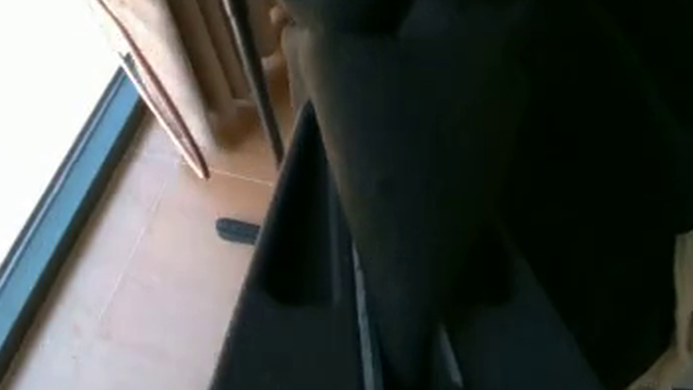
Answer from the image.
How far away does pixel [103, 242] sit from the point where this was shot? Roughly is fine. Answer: 5 feet
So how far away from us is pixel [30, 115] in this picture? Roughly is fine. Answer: 4 feet
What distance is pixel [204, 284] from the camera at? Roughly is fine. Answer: 4 feet
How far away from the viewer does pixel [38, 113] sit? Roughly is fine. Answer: 5 feet
